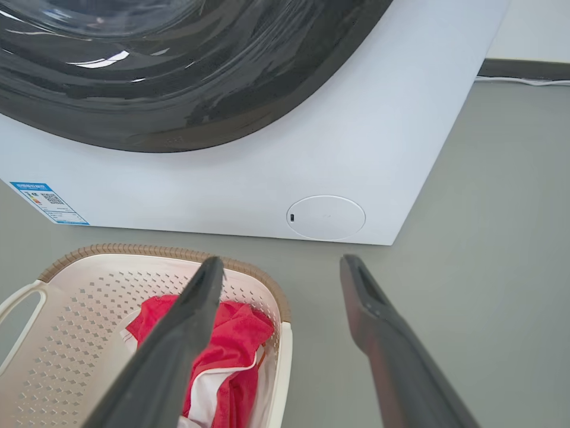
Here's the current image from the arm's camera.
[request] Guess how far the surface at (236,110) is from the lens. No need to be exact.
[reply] ~28 centimeters
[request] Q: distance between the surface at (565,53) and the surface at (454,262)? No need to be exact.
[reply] ~76 centimeters
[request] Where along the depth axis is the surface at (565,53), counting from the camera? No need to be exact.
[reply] ~80 centimeters
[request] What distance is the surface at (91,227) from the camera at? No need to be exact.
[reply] ~57 centimeters
